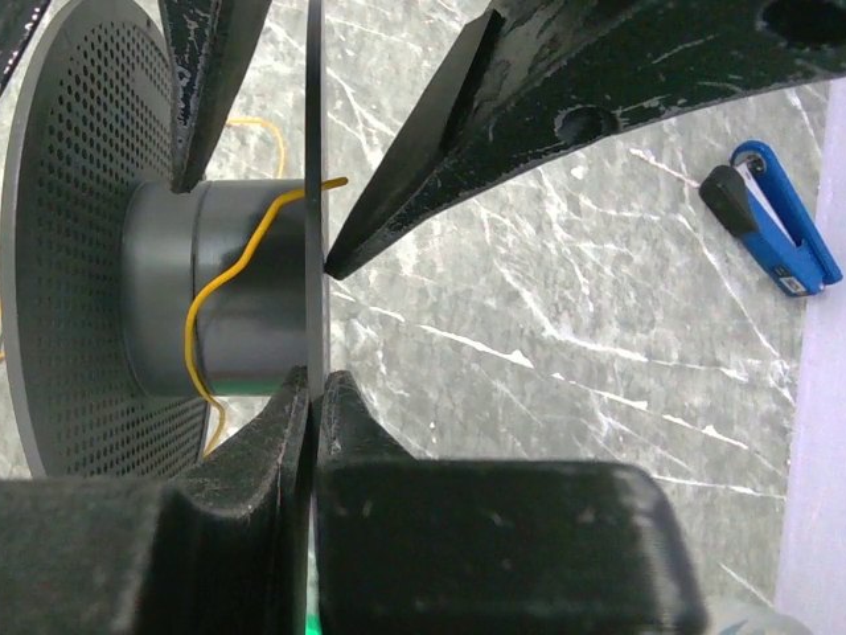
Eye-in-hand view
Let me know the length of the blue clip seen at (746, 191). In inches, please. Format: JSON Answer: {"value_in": 6}
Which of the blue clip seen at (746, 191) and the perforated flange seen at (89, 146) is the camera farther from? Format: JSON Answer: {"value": "blue clip"}
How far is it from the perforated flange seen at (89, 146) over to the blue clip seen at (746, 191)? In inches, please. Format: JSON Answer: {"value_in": 22}
